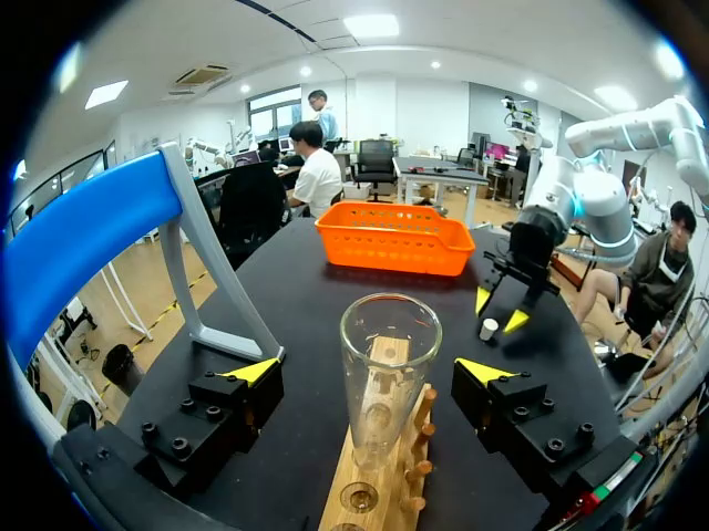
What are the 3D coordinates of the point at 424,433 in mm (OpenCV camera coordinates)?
(42, 111, 136)

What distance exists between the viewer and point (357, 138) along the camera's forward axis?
443.8 cm

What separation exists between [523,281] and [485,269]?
0.16 metres

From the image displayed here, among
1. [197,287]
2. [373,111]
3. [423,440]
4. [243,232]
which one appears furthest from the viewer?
[373,111]

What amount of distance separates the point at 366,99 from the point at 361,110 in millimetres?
274

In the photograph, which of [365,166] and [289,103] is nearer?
[365,166]

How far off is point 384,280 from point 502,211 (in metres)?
3.88

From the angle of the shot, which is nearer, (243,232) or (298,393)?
(298,393)

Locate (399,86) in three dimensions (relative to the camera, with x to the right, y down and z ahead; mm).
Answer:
(697, -3939, 3661)

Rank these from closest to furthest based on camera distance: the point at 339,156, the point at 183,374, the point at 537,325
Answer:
the point at 183,374
the point at 537,325
the point at 339,156

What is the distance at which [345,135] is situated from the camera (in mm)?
4500

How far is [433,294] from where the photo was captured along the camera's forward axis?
1.259 feet

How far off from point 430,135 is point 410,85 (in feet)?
3.98

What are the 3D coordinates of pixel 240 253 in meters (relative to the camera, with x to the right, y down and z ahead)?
(-0.600, -0.109, 1.017)

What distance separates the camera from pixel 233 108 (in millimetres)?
4066

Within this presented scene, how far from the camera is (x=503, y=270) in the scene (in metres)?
0.31

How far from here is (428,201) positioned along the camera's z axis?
2.62 metres

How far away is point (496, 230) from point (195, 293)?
118.07 inches

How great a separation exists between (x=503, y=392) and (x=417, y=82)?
17.861 ft

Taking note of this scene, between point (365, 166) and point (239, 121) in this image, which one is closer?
point (365, 166)

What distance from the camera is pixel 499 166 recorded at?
3663 millimetres

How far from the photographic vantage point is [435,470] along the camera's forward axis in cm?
15.8

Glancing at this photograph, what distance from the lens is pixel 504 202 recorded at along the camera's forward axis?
3.91 m
